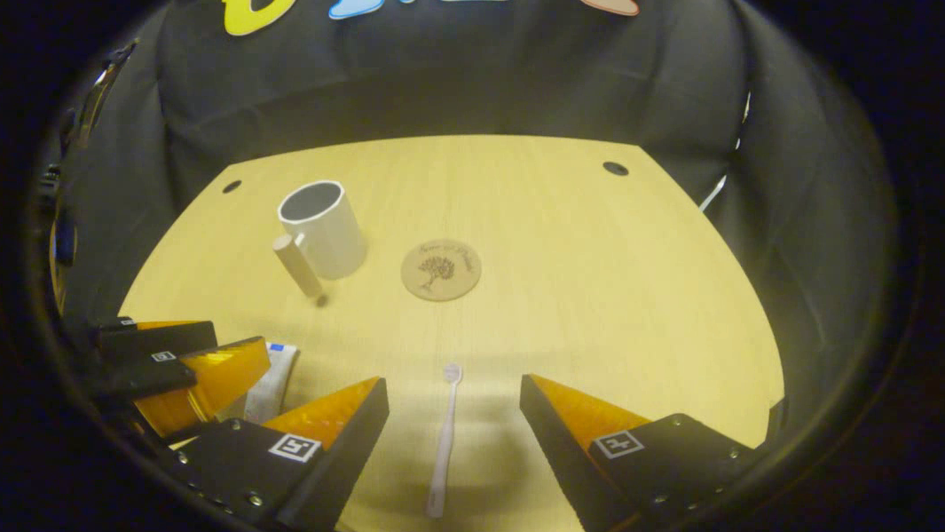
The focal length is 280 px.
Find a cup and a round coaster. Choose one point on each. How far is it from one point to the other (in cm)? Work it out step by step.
Cup: pixel (317, 217), depth ≈ 25.8 cm
Round coaster: pixel (443, 261), depth ≈ 34.3 cm
Difference across the image ≈ 13.3 cm
Depth difference = 34.3 - 25.8 = 8.5 cm
Total distance = sqrt(difference across the image^2 + depth difference^2) = sqrt(13.3^2 + 8.5^2) = 15.8 cm
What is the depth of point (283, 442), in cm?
6.2
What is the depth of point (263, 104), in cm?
48.6
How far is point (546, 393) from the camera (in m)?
0.123
